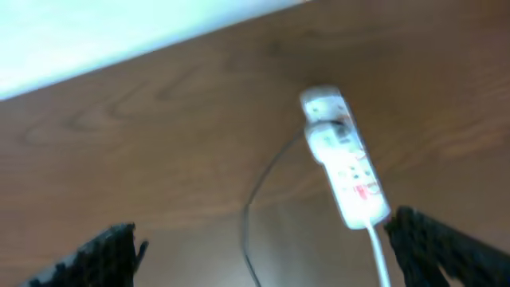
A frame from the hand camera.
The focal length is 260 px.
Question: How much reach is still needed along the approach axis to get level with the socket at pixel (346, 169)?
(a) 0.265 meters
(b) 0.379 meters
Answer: (a) 0.265 meters

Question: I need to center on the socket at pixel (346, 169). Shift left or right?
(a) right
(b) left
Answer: (a) right

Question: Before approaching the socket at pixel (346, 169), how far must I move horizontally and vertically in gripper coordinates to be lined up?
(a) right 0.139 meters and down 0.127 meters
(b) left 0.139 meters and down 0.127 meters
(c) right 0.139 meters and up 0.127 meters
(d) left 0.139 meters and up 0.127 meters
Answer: (a) right 0.139 meters and down 0.127 meters

